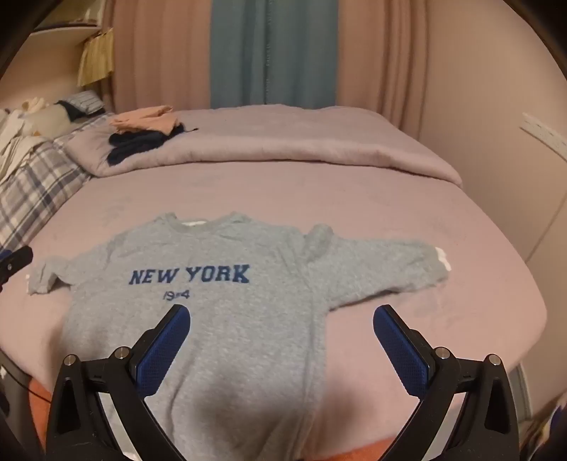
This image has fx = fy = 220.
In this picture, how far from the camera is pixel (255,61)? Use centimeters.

98 cm.

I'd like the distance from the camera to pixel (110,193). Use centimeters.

51 cm.

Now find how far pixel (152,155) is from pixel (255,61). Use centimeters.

92 cm.

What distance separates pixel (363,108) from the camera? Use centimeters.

122 cm.

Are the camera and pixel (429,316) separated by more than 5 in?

Yep.

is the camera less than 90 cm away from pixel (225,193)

Yep.

